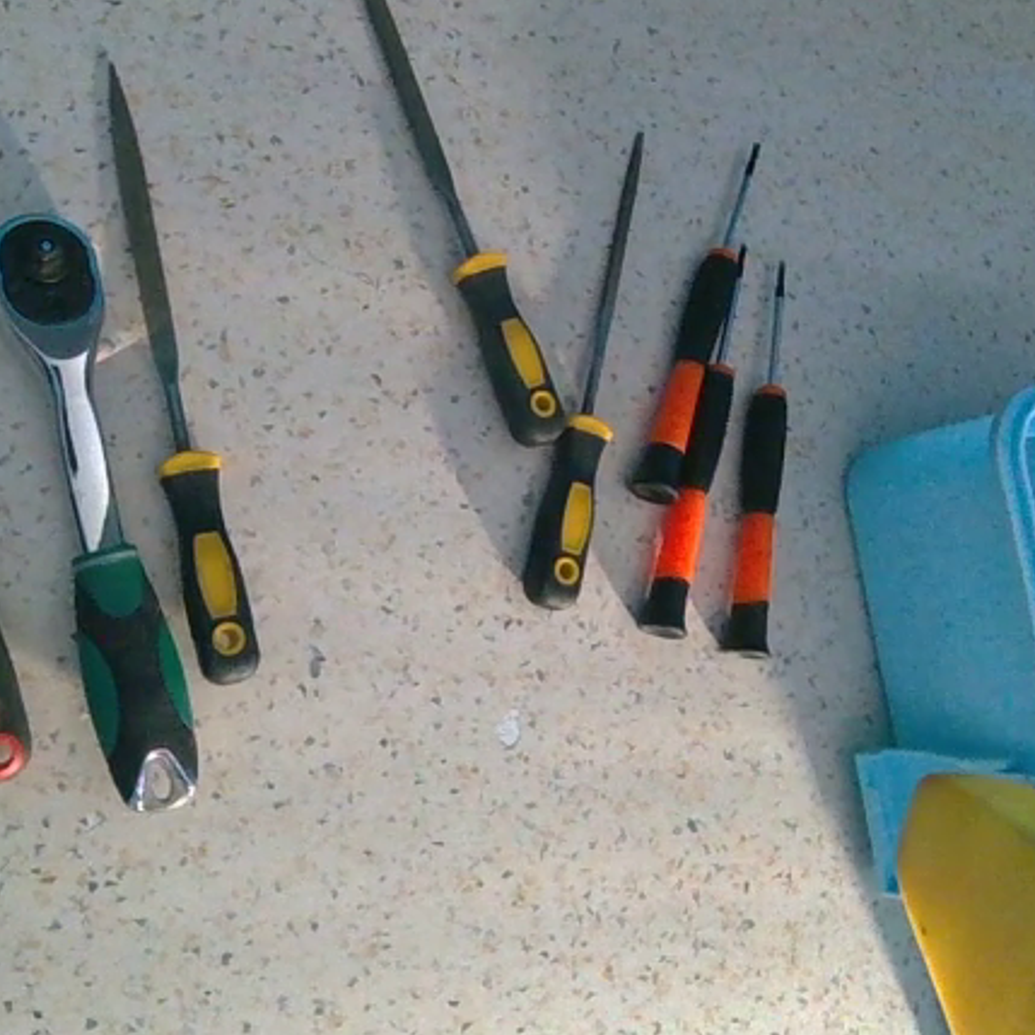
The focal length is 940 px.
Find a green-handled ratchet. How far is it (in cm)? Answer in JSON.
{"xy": [42, 256], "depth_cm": 23.5}
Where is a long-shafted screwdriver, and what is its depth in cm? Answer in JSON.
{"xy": [563, 527], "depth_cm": 28.3}
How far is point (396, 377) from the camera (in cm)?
28.5
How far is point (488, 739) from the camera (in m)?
0.279
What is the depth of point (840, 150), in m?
0.371
